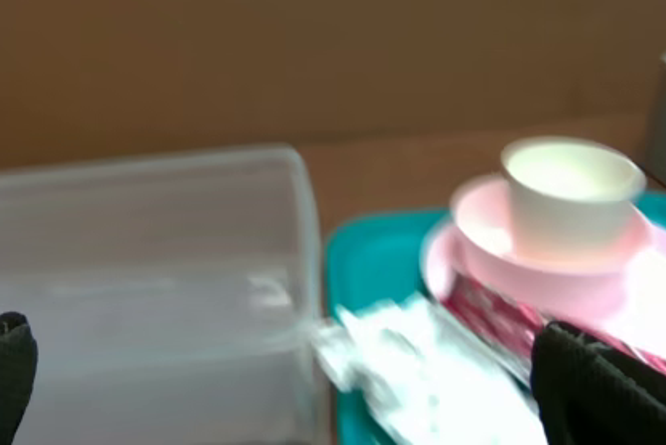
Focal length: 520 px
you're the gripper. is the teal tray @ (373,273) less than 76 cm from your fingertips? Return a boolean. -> True
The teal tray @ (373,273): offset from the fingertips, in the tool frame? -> Right by 6.4 cm, down by 18.0 cm, forward by 24.5 cm
